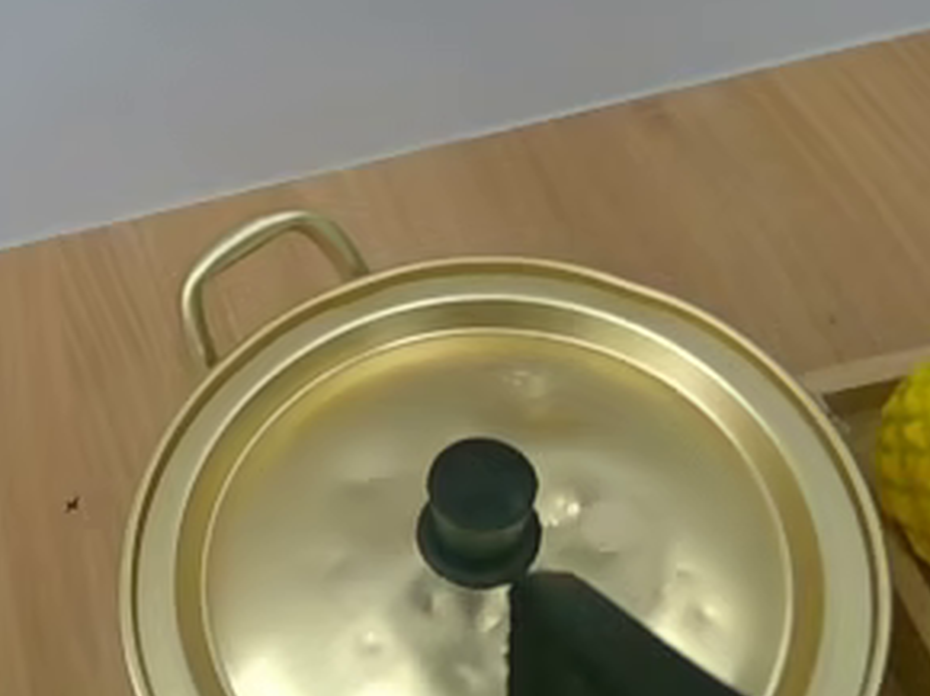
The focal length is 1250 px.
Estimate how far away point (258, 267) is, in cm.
44.2
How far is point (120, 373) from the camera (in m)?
0.42
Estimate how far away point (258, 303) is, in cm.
43.3
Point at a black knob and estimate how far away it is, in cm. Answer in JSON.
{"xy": [479, 508], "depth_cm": 26.0}
